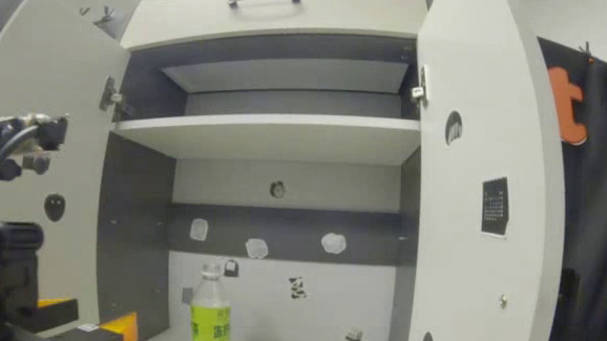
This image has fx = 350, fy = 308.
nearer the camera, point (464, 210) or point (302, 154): Point (464, 210).
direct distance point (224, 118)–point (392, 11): 0.32m.
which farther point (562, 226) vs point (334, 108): Point (334, 108).
